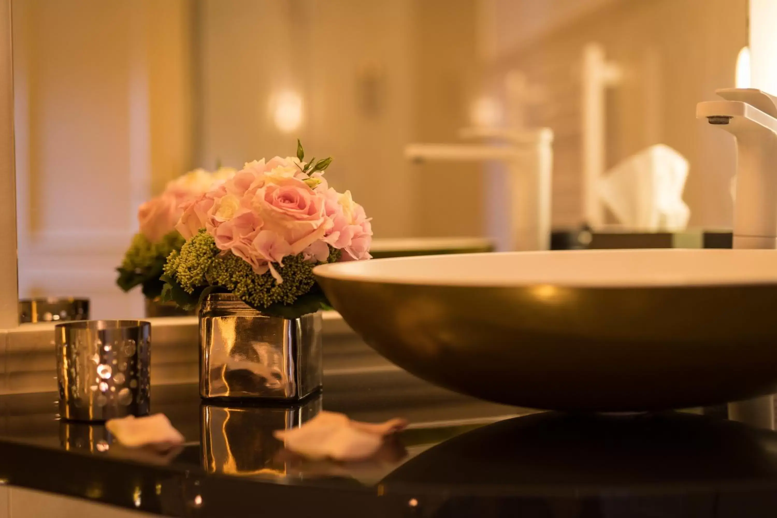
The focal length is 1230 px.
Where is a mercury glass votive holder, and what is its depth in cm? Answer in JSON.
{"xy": [103, 369], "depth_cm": 85.0}
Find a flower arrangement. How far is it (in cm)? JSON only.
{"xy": [266, 237], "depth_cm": 87.8}
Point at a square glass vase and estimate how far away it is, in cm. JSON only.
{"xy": [257, 352], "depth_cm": 91.4}
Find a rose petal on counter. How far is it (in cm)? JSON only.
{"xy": [338, 436], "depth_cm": 74.1}
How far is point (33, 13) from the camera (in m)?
1.149
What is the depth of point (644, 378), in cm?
72.5
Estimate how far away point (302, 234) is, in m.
0.883
